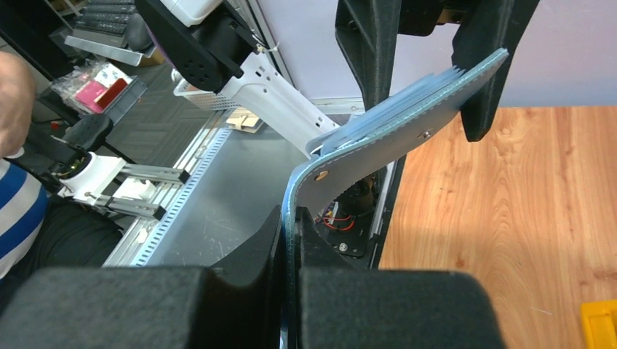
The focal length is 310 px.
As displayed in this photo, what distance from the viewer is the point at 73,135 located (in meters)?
1.767

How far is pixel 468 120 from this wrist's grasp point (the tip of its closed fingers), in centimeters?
9.9

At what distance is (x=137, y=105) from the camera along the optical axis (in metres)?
3.294

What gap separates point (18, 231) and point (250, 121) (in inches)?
25.02

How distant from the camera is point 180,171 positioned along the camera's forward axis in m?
0.794

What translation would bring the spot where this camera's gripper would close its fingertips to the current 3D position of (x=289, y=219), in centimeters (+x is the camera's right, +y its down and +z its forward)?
(0.0, -0.2, -3.2)

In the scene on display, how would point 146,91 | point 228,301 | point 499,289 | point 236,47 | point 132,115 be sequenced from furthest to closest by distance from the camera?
point 146,91
point 132,115
point 499,289
point 236,47
point 228,301

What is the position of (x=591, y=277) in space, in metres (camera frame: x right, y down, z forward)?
(0.365, 0.134, 0.397)

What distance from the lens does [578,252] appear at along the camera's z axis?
418 millimetres

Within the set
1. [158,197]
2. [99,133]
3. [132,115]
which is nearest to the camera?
[158,197]

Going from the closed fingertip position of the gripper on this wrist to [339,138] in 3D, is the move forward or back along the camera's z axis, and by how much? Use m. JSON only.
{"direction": "back", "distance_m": 0.022}

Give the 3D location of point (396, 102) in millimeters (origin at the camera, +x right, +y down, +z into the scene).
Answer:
(37, -29, 128)

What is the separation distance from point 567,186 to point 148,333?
2.012 ft

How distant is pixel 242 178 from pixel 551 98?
65.6 cm

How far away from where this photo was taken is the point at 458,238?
0.484 m

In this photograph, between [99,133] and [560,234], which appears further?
[99,133]

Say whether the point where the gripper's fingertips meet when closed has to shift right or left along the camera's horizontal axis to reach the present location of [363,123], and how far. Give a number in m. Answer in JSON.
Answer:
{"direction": "right", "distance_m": 0.029}

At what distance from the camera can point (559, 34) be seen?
0.515 meters

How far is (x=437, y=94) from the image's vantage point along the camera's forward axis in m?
0.126

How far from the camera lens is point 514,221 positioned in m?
0.472

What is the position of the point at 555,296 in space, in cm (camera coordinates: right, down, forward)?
(31.9, 15.8, 39.6)

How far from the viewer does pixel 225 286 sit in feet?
0.137

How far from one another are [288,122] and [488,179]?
0.359 meters

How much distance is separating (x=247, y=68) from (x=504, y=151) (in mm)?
466

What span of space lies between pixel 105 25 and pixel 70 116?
299.1 centimetres

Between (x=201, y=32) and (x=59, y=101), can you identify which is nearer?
(x=201, y=32)
